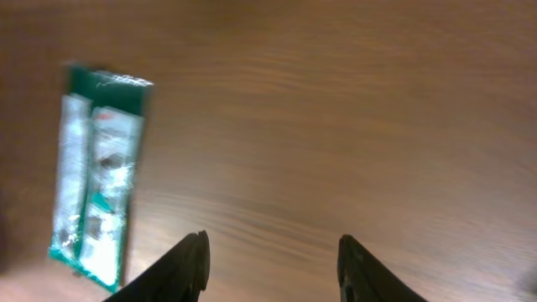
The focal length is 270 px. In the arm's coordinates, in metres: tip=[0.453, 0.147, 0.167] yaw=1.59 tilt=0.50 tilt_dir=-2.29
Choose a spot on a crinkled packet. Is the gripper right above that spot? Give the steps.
Crinkled packet: pixel (101, 124)
Spot straight below the gripper: (335, 170)
Error right in the image ≈ -0.305 m
Error up in the image ≈ 0.042 m
Image right, in the arm's axes = (cos(yaw), sin(yaw)) = (cos(1.59), sin(1.59)) = (-0.019, 1.000)
Image up, in the arm's axes = (-sin(yaw), cos(yaw)) = (-1.000, -0.019)
Move = error right × image right + error up × image up = -0.305 × (-0.019, 1.000) + 0.042 × (-1.000, -0.019) = (-0.036, -0.306) m
Goal = tip + move = (0.453, 0.147) + (-0.036, -0.306) = (0.417, -0.159) m
Length of the move = √((-0.036)² + (-0.306)²) = 0.308 m
Lined up (within 0.02 m)? 0.308 ≥ 0.02, so no
